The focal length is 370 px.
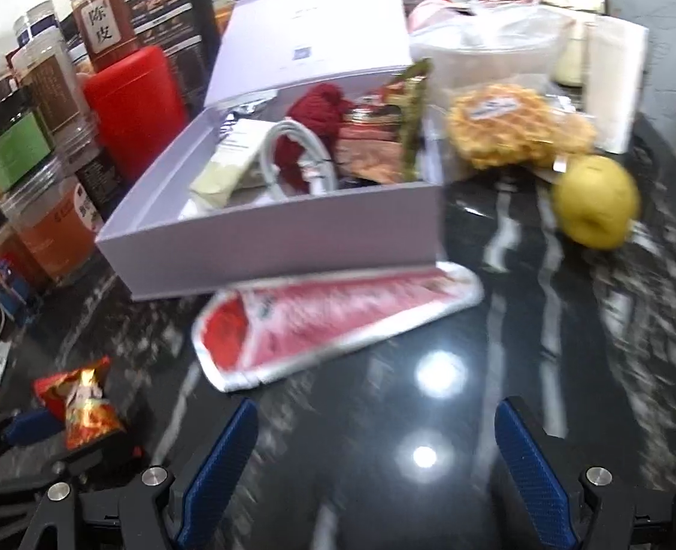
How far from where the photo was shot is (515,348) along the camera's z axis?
0.16 m

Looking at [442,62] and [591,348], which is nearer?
[591,348]

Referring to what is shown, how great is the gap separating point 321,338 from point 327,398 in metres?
0.03

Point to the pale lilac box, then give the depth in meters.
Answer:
(276,244), 0.200 meters

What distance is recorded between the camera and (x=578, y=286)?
175 mm

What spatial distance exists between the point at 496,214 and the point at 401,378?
5.24 inches

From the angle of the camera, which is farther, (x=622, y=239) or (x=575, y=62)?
(x=575, y=62)

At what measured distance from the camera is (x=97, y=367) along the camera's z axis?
173mm

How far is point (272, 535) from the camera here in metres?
0.12

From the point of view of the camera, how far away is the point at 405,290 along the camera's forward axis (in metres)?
0.19

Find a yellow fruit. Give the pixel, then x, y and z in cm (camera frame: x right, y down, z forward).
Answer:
[597, 200], at (13.8, -4.3, 16.0)

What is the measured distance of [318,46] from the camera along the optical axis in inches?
13.51

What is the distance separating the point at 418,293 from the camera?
7.38 inches

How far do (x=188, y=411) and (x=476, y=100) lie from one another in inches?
11.76

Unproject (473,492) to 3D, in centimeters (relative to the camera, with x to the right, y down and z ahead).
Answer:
(5.2, 8.6, 12.0)

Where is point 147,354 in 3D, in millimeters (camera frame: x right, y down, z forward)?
(-123, 48, 210)

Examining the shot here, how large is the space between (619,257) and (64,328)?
420 millimetres

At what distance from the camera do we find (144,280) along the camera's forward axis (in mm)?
234

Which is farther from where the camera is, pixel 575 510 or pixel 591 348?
pixel 591 348
